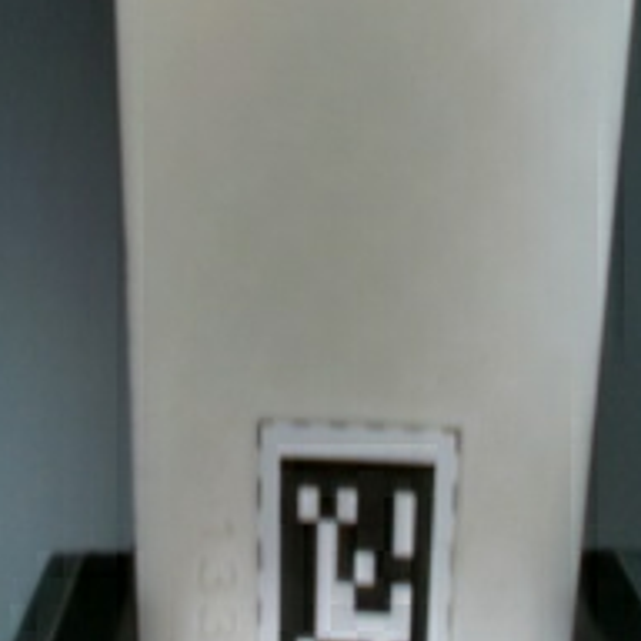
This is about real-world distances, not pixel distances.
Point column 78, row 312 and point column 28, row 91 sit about 30 millimeters from each other.
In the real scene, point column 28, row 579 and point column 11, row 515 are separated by 11 millimeters, point to point.
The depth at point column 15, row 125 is 118 millimeters.
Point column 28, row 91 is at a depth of 117 millimeters.
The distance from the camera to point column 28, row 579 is 135 millimeters.
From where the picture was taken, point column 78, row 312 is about 124 millimeters away.
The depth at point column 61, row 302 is 123 millimeters.
